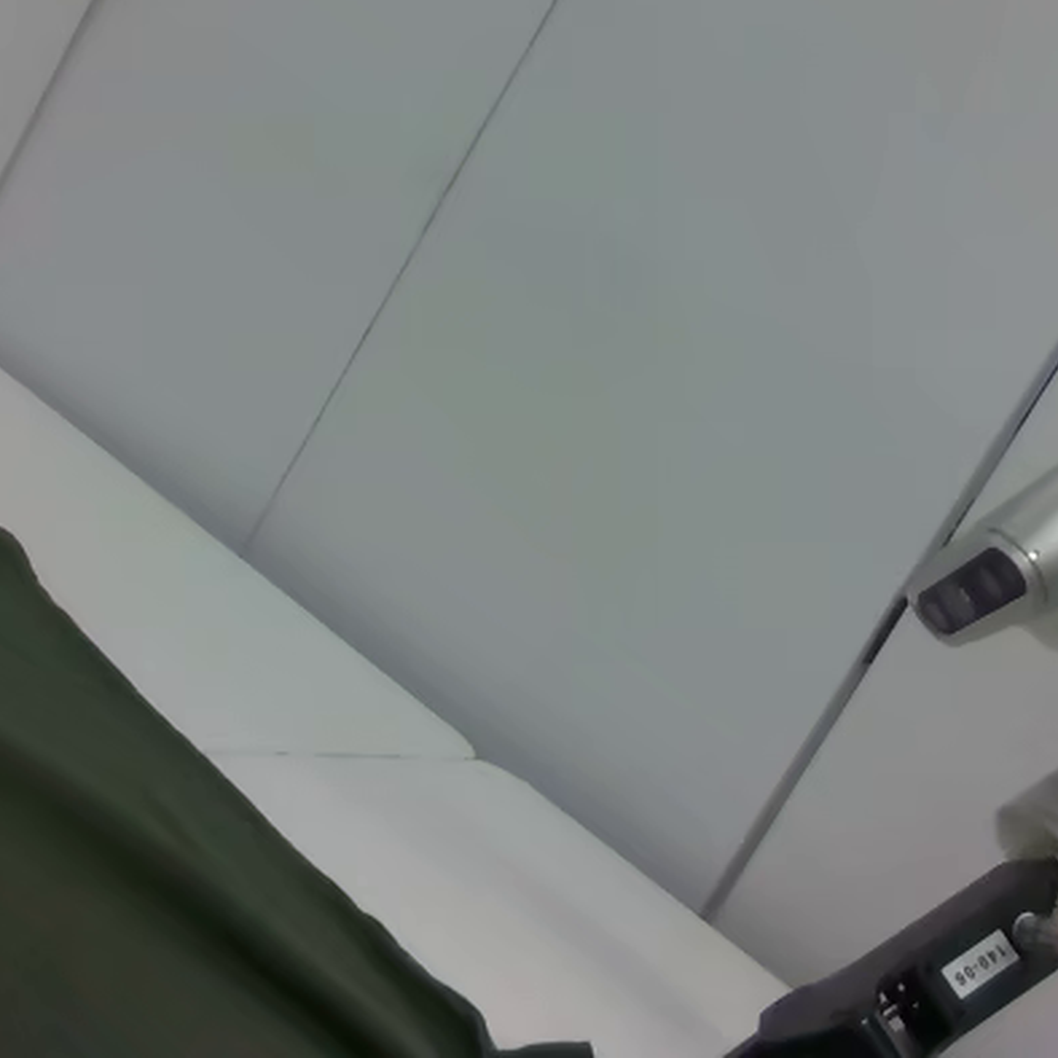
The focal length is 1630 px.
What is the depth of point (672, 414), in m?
0.952
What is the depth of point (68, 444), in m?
1.089
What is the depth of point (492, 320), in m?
1.020
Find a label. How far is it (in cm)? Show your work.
Pixel: (981, 962)
Edges: (951, 984), (1011, 942)
Size in pixels = sqrt((1011 - 951)**2 + (984 - 942)**2) = 73 px
Real size ~ 2.3 cm
Distance = focal length * real size / size in pixels = 1630 * 2.3 / 73 = 51.4 cm
